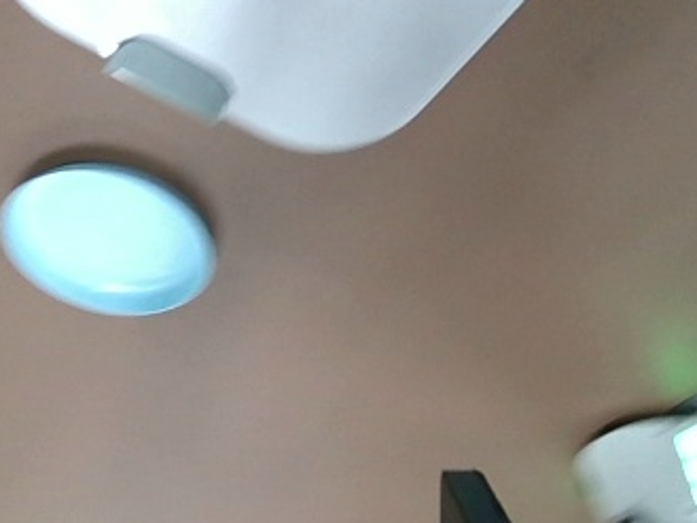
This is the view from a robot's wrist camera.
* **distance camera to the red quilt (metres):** not visible
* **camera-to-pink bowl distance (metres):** not in this picture
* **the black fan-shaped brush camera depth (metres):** no black fan-shaped brush in this image
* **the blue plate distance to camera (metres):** 0.734
